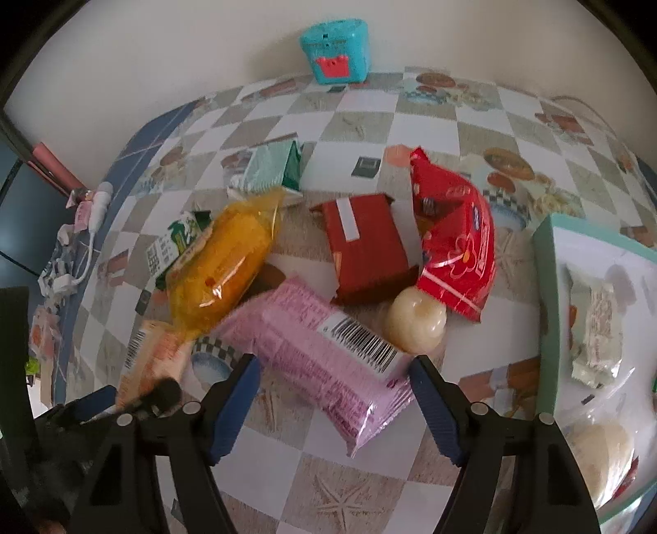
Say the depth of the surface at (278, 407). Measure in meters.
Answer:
Roughly 0.145 m.
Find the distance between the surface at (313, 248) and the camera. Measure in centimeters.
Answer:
The surface at (313, 248) sits about 17.7 cm away.
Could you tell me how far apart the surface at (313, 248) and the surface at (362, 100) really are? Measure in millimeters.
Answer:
Close to 206 mm.
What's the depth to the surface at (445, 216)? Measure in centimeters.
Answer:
It's roughly 10.4 cm from the lens.
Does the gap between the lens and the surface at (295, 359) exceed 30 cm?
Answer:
No
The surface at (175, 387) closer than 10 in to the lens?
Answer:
Yes
